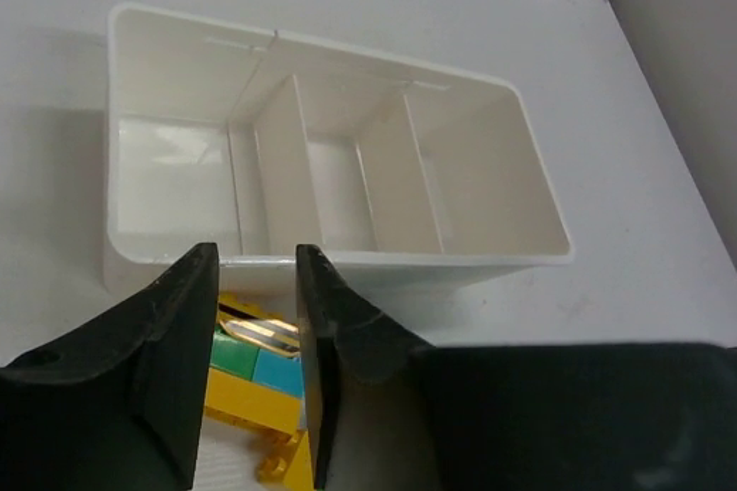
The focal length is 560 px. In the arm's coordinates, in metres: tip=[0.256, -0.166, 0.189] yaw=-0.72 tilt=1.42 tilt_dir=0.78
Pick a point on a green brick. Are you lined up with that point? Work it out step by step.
Green brick: pixel (233, 356)
Where the gripper would land if it went straight down: (129, 381)
Error right in the picture: about 0.049 m
Error up in the picture: about 0.011 m
Picture right, in the arm's axes = (cos(yaw), sin(yaw)) = (cos(-0.72), sin(-0.72)) = (0.752, -0.659)
Picture up, in the arm's axes = (-sin(yaw), cos(yaw)) = (0.659, 0.752)
Move = error right * picture right + error up * picture up = 0.049 * (0.752, -0.659) + 0.011 * (0.659, 0.752) = (0.044, -0.024) m
Goal = tip + move = (0.256, -0.166) + (0.044, -0.024) = (0.300, -0.190) m
Length of the move = sqrt(0.044^2 + (-0.024)^2) = 0.050 m
Lined up (within 0.02 m)? 0.050 >= 0.02, so no
